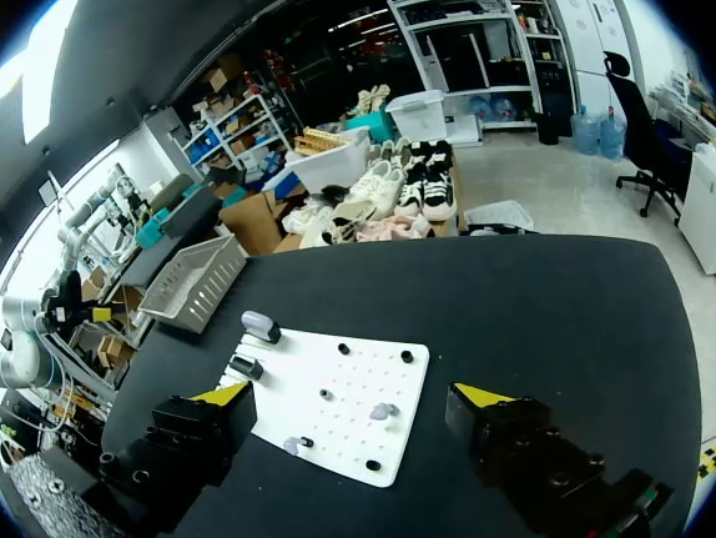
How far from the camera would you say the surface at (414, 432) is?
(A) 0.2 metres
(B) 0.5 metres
A

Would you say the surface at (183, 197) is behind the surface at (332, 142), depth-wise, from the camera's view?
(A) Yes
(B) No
A

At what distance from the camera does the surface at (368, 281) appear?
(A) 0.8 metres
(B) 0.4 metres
B

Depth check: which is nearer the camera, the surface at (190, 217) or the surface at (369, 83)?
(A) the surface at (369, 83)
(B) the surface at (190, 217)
B

